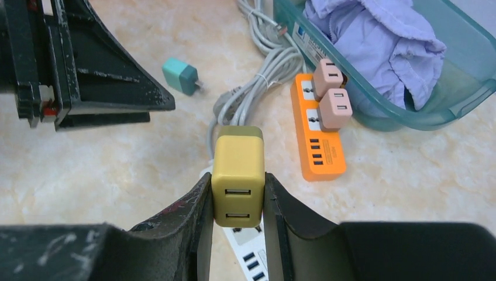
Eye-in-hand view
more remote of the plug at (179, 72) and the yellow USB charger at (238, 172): The plug
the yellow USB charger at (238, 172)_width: 2.5 centimeters
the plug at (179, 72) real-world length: 6.2 centimeters
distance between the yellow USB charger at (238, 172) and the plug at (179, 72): 26.9 centimeters
